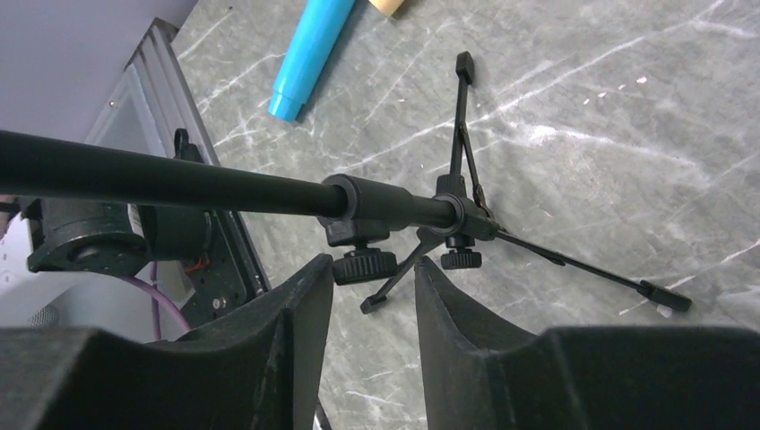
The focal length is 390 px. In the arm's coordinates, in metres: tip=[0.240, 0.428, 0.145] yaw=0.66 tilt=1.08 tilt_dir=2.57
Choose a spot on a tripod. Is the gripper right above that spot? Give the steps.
Tripod: at (51, 167)
Spot straight below the gripper: (485, 259)
Offset right in the image ~ 0.000 m
Offset up in the image ~ 0.018 m
Image right, in the arm's axes = (cos(yaw), sin(yaw)) = (cos(0.66), sin(0.66)) = (0.790, 0.613)
Image up, in the arm's axes = (-sin(yaw), cos(yaw)) = (-0.613, 0.790)
Move = offset right * image right + offset up * image up = 0.000 * (0.790, 0.613) + 0.018 * (-0.613, 0.790) = (-0.011, 0.014) m
New position = tip + move = (0.240, 0.428) + (-0.011, 0.014) = (0.229, 0.442) m
Distance to move = sqrt((-0.011)**2 + 0.014**2) = 0.018 m
Lined up (within 0.02 m)? 0.018 < 0.02, so yes
